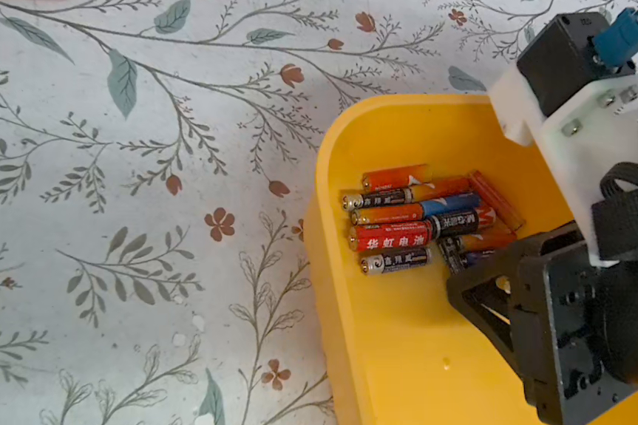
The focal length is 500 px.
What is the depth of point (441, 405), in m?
0.268
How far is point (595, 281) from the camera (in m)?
0.192
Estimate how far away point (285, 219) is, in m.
0.277
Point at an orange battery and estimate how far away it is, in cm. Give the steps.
Location: (388, 179)
Edges: (361, 183), (429, 172)
Apparent size = sqrt((429 - 361)**2 + (183 - 172)**2) = 69 px
Physical size ~ 4.2 cm
Distance = focal length * physical size / apparent size = 500 * 4.2 / 69 = 30.4 cm
